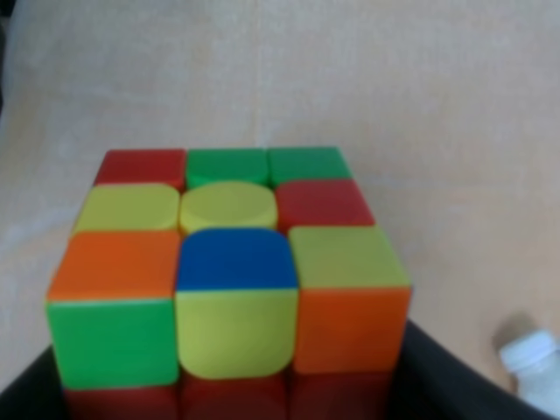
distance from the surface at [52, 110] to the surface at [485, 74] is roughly 0.36 metres
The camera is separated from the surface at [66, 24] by 0.45 metres.
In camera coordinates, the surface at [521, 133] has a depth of 0.45 metres.
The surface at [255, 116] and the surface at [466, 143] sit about 0.17 metres from each other.
